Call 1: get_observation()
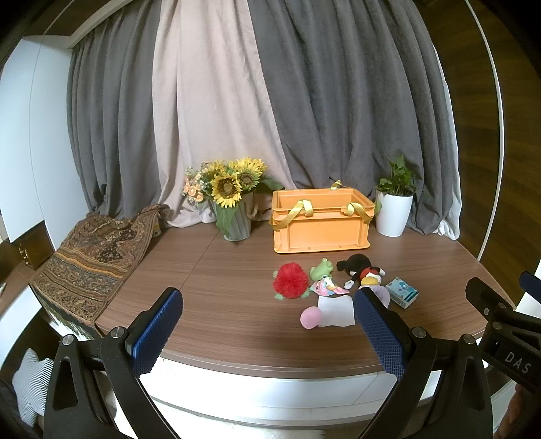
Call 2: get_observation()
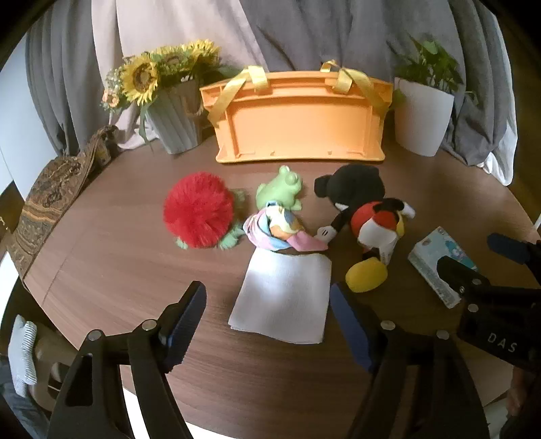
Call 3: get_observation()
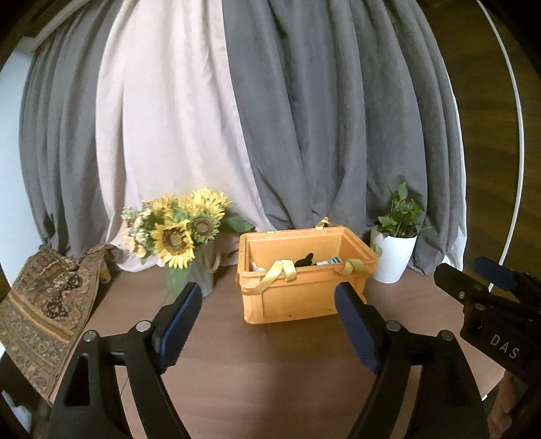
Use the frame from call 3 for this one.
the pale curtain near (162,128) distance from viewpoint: 0.457 metres.
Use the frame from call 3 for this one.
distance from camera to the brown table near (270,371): 0.313 metres.
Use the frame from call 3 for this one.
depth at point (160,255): 0.367 metres.
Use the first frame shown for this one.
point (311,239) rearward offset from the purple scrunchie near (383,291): 0.231 metres.
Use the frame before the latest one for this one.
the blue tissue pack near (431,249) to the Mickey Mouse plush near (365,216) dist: 0.075 metres.
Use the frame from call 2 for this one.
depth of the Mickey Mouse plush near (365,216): 0.165 metres.
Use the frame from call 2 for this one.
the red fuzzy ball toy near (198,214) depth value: 0.178 metres.
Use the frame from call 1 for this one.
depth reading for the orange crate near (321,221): 0.555 metres.
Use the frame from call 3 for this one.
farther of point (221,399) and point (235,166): Point (235,166).
